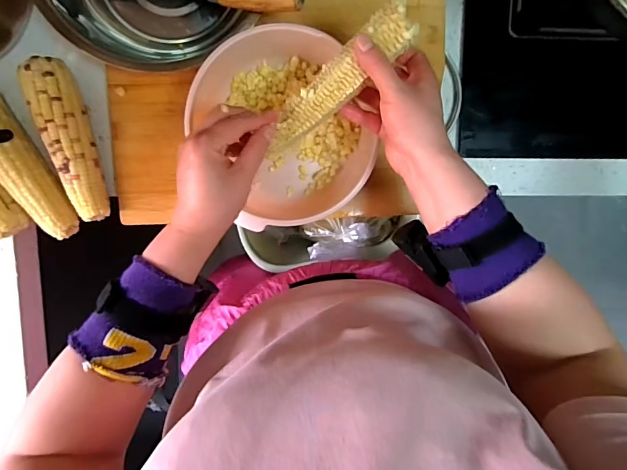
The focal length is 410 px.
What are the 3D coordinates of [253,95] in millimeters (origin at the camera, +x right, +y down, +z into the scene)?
(-73, -170, 495)

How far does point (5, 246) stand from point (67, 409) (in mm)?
325

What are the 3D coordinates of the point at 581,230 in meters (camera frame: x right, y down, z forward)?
(1.058, -0.018, 1.608)

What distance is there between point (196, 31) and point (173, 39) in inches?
1.14

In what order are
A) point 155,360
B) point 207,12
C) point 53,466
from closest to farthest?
point 53,466 → point 155,360 → point 207,12

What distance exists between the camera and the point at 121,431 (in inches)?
13.19

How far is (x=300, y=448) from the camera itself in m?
0.222

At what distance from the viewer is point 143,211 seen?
1.675ft

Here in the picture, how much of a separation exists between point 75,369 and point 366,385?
23.9 cm

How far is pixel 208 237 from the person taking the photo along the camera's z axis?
0.354 metres

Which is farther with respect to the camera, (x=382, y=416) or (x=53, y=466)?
(x=53, y=466)

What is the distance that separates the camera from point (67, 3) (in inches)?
17.37

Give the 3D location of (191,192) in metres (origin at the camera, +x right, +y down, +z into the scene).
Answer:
(-0.106, -0.036, 0.351)

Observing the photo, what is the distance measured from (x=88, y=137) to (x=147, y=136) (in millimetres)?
65

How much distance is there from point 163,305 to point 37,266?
34.8 cm

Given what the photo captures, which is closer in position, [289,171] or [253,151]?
[253,151]

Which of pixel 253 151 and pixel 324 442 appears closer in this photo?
pixel 324 442

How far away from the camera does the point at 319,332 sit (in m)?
0.330

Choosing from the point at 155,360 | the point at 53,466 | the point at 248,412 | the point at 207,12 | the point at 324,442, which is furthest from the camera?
the point at 207,12

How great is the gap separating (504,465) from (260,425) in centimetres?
13.1

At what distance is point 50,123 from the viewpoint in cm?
46.1

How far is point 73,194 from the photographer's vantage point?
0.486m

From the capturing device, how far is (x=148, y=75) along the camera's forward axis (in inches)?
19.17
